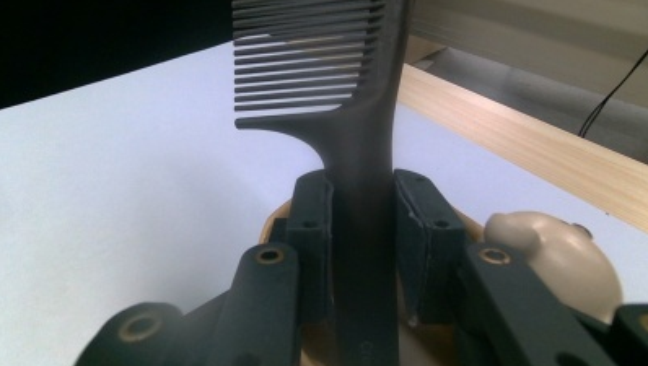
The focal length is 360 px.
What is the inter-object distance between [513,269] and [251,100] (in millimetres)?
74

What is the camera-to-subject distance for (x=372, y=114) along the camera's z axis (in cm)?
8.5

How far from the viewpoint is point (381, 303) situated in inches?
3.75

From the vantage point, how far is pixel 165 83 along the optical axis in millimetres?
350

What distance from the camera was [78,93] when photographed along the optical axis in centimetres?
34.6

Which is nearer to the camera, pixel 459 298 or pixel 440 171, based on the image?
pixel 459 298

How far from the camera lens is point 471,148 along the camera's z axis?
25.0 centimetres

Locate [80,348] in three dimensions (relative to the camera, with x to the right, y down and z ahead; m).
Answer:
(-0.108, 0.074, 0.159)

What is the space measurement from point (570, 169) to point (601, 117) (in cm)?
134.9

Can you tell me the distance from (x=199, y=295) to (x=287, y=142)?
0.129 m

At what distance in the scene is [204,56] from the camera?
398 millimetres

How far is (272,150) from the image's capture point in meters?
0.259

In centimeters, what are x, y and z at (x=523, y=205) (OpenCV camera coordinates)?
(11.9, 1.4, 20.8)

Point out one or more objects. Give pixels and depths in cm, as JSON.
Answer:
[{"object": "comb", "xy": [342, 88], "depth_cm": 8.7}]

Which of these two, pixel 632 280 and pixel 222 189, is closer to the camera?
pixel 632 280

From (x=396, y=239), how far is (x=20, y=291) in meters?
0.199

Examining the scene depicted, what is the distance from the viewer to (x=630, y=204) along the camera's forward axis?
0.234 m

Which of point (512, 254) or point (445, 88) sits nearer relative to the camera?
point (512, 254)
